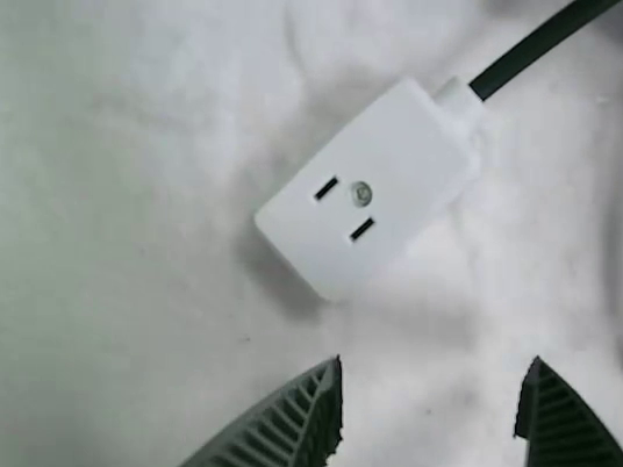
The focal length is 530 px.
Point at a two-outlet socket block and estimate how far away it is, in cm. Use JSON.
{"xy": [403, 157], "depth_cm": 10.1}
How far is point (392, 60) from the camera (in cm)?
11.4
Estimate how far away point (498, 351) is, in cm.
12.5
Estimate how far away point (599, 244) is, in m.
0.118
